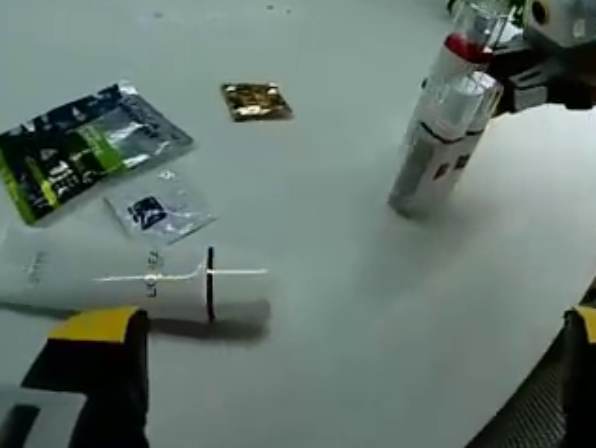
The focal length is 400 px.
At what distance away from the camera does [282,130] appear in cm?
37.4

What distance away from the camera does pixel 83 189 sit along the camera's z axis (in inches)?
10.60

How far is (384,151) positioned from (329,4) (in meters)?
0.466

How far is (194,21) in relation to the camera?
20.01 inches

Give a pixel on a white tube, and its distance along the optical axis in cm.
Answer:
(121, 283), 20.9 cm

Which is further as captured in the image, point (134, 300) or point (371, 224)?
point (371, 224)

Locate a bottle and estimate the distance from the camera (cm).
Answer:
(454, 95), 24.8 cm

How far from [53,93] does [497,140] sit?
525 mm

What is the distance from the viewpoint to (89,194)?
27.1 cm

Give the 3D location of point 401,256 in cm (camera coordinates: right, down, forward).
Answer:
(7.7, 2.6, 29.6)

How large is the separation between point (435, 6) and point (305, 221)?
0.922 metres

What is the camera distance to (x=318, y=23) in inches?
23.62

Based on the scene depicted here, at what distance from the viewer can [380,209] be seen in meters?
0.328

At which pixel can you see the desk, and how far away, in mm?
[365, 326], 250 mm

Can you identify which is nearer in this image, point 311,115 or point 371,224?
point 371,224

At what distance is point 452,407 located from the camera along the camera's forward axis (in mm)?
217

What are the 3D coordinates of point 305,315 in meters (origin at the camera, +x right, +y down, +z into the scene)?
(0.004, 0.058, 0.249)

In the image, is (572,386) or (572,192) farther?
(572,192)

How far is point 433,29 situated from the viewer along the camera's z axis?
74.3 centimetres

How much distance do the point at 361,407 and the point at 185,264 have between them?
5.03 inches
